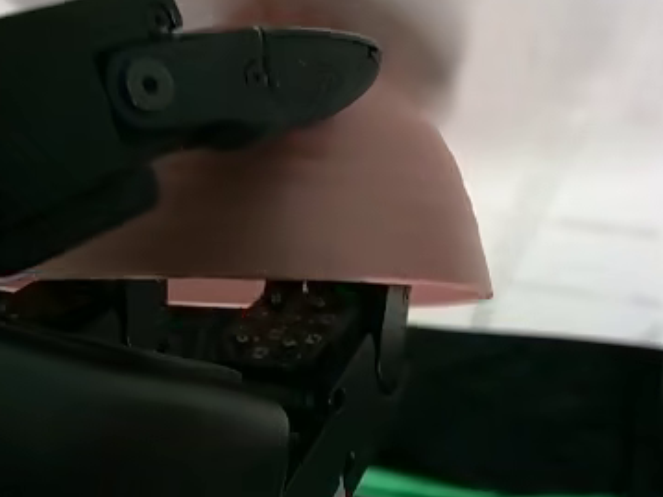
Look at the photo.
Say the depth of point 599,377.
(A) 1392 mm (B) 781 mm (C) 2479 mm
B
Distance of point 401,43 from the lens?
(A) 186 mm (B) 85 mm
A
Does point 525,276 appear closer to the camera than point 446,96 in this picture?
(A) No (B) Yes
A
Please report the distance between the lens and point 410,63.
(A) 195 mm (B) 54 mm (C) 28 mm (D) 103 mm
A
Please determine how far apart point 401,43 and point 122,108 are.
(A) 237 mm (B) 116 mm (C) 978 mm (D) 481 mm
B
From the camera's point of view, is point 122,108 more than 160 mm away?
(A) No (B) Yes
A
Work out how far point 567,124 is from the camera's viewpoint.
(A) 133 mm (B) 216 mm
B
